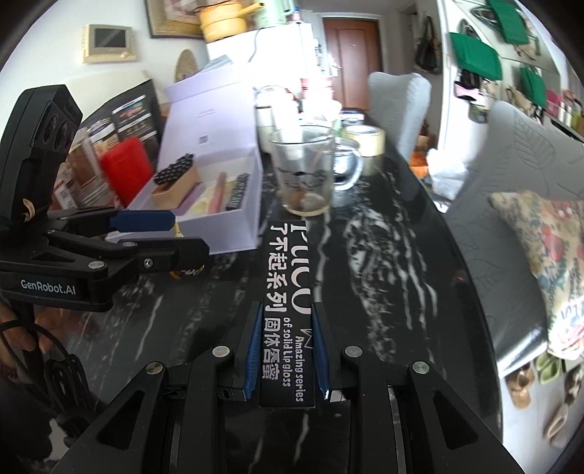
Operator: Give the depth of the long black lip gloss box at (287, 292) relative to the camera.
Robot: The z-distance from the camera to the long black lip gloss box at (287, 292) is 4.7 inches.
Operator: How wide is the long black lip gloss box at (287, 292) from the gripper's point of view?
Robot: Measured across, the long black lip gloss box at (287, 292) comes to 1.0 inches.
